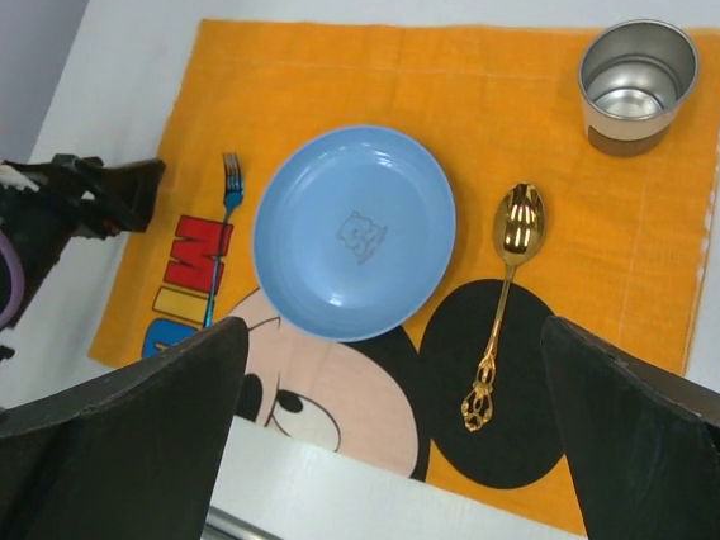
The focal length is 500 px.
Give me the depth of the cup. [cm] Roughly 39.0 centimetres from the viewpoint.
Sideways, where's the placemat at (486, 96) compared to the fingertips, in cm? Probably 8.0 centimetres to the right.
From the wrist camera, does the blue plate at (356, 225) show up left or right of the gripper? Going by the photo, left.
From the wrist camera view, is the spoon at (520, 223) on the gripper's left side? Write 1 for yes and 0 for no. 0
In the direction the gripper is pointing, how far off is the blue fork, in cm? 32.0 centimetres ahead.
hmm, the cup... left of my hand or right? Right, as far as I can tell.
